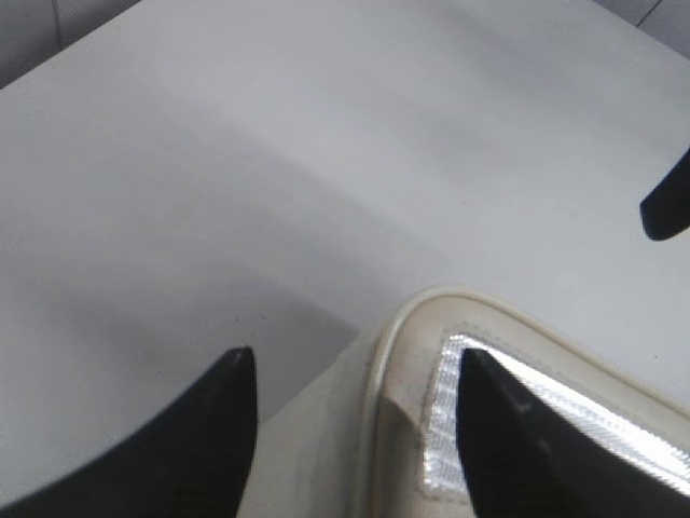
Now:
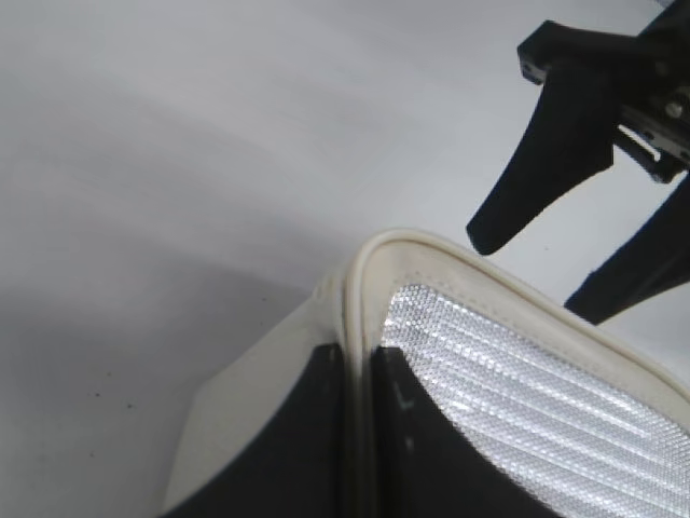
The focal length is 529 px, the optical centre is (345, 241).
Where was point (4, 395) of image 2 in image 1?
[159, 387]
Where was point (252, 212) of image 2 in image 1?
[371, 265]
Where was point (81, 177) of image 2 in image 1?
[238, 215]
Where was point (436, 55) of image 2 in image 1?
[551, 144]
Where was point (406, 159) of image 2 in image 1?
[514, 237]
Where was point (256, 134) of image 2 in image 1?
[381, 197]
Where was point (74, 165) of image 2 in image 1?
[235, 205]
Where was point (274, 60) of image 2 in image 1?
[404, 135]
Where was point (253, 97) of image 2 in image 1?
[383, 165]
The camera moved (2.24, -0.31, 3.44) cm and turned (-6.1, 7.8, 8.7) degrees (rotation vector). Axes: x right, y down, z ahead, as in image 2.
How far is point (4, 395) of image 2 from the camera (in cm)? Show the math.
Same point in image 1: (159, 387)
Lens distortion: small
Corrected for the turn = (159, 387) rotated by (6.1, -7.8, -8.7) degrees = (101, 367)
Parallax in x = 101 - 4 = 97 px
Pixels from centre = 101 - 345 = -244 px
Depth = (focal length * move right - pixels from centre * move ahead) / parallax = (529 * 2.24 - (-244) * 3.44) / 97 = (1184.96 - (-839.36)) / 97 = 2024.32 / 97 = 20.9 cm
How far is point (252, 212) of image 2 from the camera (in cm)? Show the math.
Same point in image 1: (371, 265)
Lens distortion: small
Corrected for the turn = (371, 265) rotated by (6.1, -7.8, -8.7) degrees = (298, 210)
Parallax in x = 298 - 252 = 46 px
Pixels from centre = 298 - 345 = -47 px
Depth = (focal length * move right - pixels from centre * move ahead) / parallax = (529 * 2.24 - (-47) * 3.44) / 46 = (1184.96 - (-161.68)) / 46 = 1346.64 / 46 = 29.3 cm
